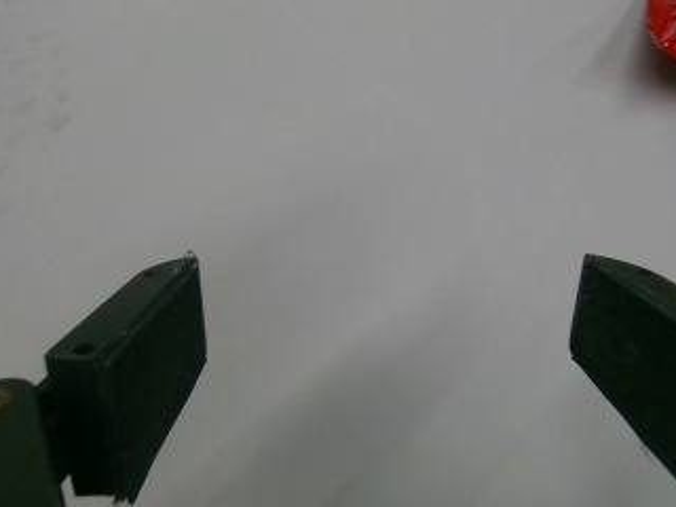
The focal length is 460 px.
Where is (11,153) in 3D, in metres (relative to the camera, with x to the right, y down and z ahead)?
(-0.157, -0.048, 0.219)

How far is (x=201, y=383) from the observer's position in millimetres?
147

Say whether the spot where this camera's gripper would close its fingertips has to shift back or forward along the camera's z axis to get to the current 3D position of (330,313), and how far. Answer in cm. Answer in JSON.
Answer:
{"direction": "forward", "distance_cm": 4.3}

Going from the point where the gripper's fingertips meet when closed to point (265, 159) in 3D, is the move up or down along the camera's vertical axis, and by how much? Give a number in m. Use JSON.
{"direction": "up", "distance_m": 0.049}

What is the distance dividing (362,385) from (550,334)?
62 millimetres

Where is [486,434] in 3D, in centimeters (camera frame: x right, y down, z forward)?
(4.3, 5.2, 13.0)

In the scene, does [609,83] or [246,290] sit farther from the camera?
[609,83]

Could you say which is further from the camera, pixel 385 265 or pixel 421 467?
pixel 385 265

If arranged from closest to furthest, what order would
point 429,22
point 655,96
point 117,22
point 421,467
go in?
point 421,467 → point 655,96 → point 429,22 → point 117,22

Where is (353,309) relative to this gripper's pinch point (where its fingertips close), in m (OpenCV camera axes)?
(-0.004, 0.012, 0.043)

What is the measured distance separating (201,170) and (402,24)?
138mm

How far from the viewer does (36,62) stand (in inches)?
10.30

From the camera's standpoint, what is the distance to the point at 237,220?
0.183 metres

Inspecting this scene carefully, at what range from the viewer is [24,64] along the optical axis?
0.856 ft

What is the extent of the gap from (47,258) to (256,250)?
0.085 m

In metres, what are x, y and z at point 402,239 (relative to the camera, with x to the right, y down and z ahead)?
(0.024, -0.005, 0.170)

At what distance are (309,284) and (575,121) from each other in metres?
0.135

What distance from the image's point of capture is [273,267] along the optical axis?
0.169 meters

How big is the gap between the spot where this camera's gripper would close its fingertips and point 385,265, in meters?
0.052

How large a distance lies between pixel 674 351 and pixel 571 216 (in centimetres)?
10.8

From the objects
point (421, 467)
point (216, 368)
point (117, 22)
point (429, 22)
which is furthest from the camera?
point (117, 22)

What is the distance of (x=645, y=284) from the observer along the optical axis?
80 millimetres

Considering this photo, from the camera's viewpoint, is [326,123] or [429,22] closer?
[326,123]

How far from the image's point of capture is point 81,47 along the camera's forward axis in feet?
0.872

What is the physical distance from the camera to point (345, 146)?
0.200 m

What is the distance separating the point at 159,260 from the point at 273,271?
46 mm

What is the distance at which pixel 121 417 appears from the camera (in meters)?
0.066
